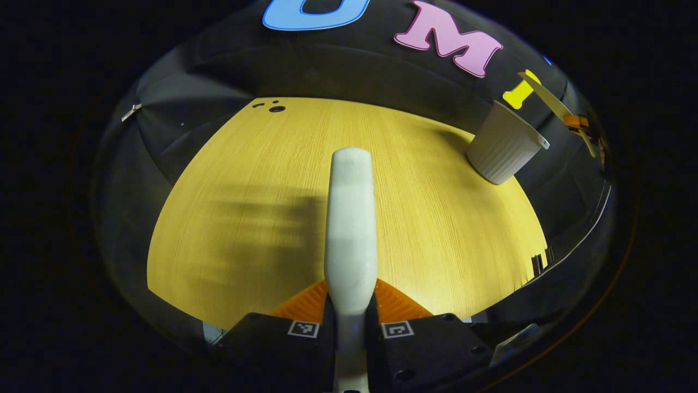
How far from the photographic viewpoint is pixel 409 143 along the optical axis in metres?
0.381

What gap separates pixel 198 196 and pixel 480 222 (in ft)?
1.712

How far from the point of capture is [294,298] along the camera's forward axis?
0.317ft

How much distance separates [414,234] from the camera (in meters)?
0.238

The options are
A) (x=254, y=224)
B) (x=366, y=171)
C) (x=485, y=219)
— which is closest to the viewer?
(x=366, y=171)

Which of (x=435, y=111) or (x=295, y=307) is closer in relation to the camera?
(x=295, y=307)

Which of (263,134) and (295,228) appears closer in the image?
(295,228)

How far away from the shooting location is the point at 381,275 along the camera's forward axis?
0.197 meters

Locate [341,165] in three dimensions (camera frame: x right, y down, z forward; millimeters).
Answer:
(-5, -30, 134)

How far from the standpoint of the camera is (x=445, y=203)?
28.7 centimetres

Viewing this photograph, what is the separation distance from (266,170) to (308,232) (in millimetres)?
141

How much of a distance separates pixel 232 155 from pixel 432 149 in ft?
1.487

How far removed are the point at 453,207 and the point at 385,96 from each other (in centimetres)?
42.4

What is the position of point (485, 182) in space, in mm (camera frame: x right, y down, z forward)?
(369, -54, 362)

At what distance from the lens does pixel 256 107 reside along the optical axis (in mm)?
386

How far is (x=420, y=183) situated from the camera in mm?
305

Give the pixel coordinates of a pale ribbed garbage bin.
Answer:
(502,149)

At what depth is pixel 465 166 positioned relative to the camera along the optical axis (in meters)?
0.379
